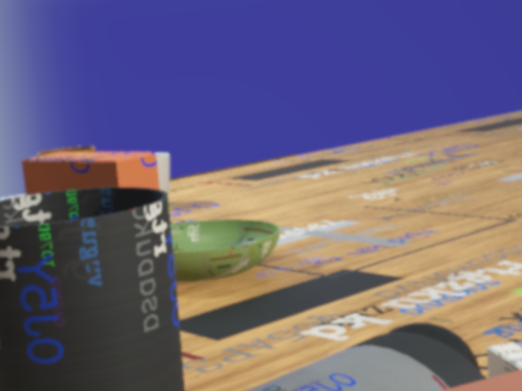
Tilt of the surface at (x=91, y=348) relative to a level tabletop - 89°
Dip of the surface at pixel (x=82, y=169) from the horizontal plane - 89°
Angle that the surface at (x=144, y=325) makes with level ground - 89°
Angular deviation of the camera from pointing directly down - 81°
